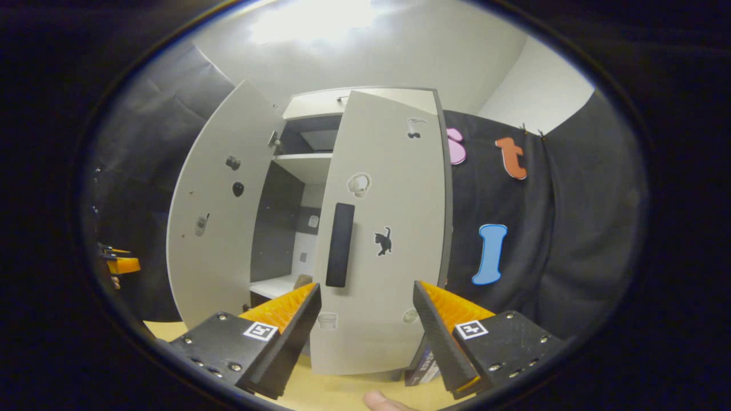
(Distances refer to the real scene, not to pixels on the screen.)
Query: How much is the distance from the spot at pixel column 446, row 321 to the spot at pixel column 522, row 227?
Result: approximately 90.5 cm
Query: Find the distance between the spot at pixel column 296, row 224 and the camera.
Result: approximately 71.1 cm
Query: For this image, determine the depth of the spot at pixel column 522, row 227.
Result: approximately 64.2 cm
Query: Please verify whether the lens is less than 200 cm from the spot at pixel column 487, row 197. Write 1 for yes and 0 for no.
Result: 1
Query: Can you measure the spot at pixel column 296, row 224 to the spot at pixel column 266, row 221?
Result: approximately 19.5 cm
Query: Give me the range from the camera to the spot at pixel column 446, row 321.
Result: approximately 7.9 cm
